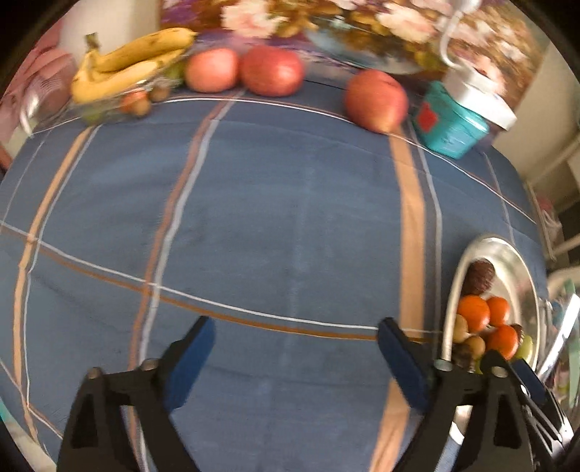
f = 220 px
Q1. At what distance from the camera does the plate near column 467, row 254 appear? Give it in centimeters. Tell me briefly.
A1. 15.2 cm or so.

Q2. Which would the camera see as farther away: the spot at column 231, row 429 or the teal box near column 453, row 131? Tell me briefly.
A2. The teal box near column 453, row 131, by depth.

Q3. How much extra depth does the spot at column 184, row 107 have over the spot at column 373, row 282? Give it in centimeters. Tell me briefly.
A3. Around 3.3 cm, I think.

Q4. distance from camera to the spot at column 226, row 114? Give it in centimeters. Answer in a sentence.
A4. The camera is 19.7 cm from the spot at column 226, row 114.

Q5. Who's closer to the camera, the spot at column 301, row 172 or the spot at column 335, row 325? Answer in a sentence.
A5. It looks like the spot at column 335, row 325 is nearer.

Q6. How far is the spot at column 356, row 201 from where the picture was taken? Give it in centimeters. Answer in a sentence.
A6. That's 18.1 cm.

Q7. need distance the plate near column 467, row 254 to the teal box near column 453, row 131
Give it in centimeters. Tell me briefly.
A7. Just about 16.6 cm.

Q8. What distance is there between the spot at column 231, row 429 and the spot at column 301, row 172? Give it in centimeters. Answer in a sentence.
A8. It comes to 21.2 cm.

